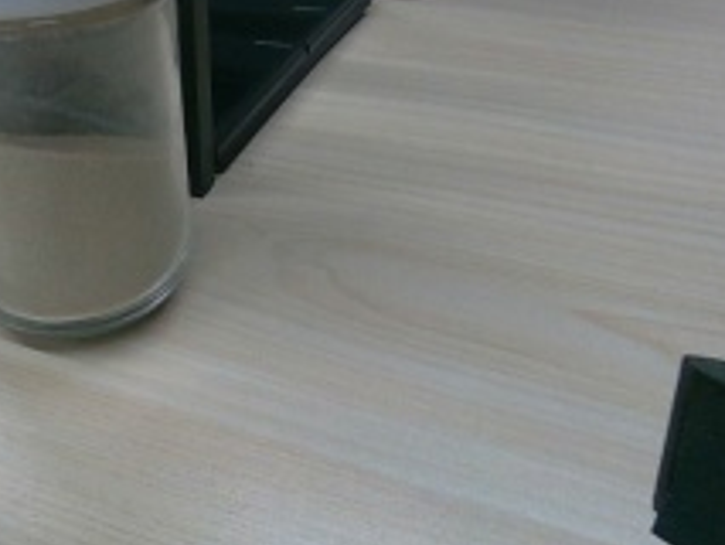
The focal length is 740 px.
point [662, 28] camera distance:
413 mm
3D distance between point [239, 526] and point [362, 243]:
110 mm
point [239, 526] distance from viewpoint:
150 mm
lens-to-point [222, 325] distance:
200 mm
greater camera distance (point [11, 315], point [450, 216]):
Point [450, 216]
